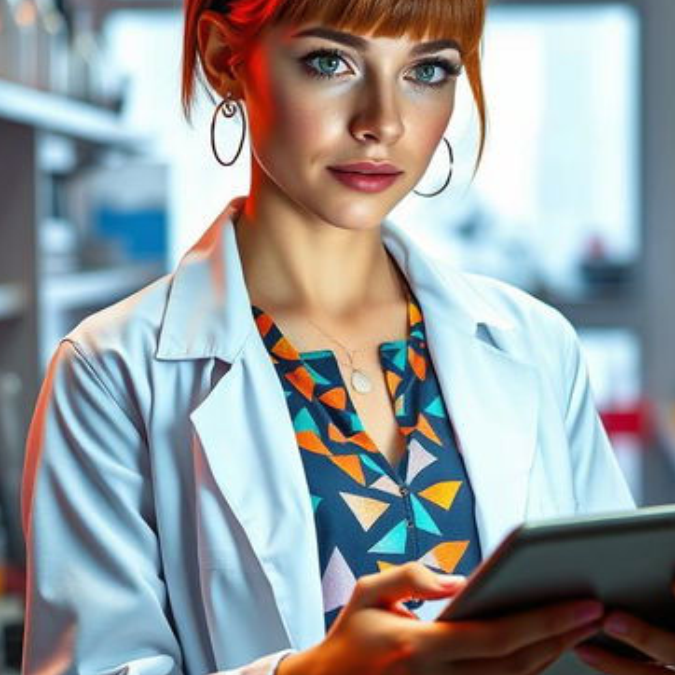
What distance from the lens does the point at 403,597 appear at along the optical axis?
3.29 feet

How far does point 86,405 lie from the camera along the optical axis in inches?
46.4

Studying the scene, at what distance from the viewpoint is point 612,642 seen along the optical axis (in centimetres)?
108

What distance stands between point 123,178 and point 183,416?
3.53m

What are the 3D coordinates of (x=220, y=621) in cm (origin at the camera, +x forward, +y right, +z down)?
(117, -9, 21)

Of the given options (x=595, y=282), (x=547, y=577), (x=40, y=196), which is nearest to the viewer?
(x=547, y=577)

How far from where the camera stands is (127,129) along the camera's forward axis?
407cm

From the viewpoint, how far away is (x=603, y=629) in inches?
39.8

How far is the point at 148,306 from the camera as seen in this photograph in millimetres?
1256

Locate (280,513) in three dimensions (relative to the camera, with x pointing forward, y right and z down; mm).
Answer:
(1185, -43, 132)

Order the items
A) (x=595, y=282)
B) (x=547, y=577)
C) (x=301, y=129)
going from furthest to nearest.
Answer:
(x=595, y=282) → (x=301, y=129) → (x=547, y=577)

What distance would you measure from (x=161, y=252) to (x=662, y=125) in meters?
2.09

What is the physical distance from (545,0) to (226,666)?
502 centimetres

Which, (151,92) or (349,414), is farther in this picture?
(151,92)

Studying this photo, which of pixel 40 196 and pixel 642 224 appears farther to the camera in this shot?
pixel 642 224

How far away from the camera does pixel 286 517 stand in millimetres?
1184

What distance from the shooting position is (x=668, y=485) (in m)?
5.81

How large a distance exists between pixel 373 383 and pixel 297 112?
0.82ft

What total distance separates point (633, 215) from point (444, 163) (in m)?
4.43

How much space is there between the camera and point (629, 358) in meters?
5.90

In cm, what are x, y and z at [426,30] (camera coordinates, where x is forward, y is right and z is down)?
(119, 7, -23)

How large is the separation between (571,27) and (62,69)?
283cm

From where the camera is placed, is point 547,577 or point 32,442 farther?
point 32,442
